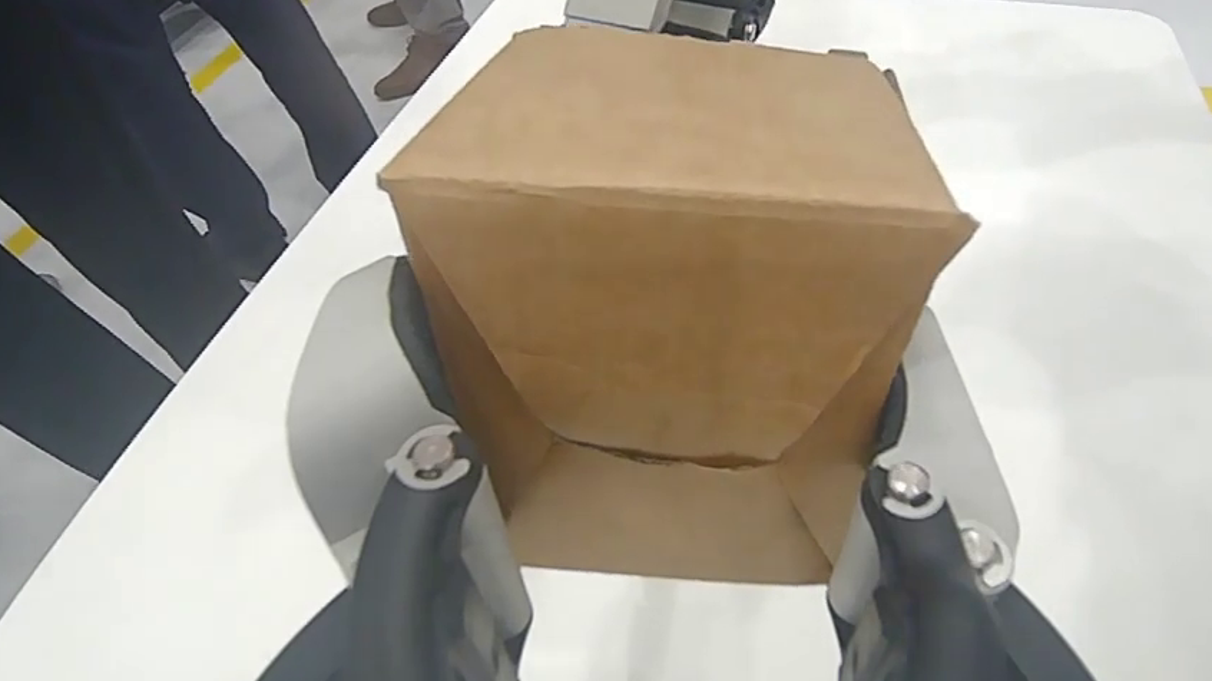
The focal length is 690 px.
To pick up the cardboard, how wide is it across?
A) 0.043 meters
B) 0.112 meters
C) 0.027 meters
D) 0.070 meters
D) 0.070 meters
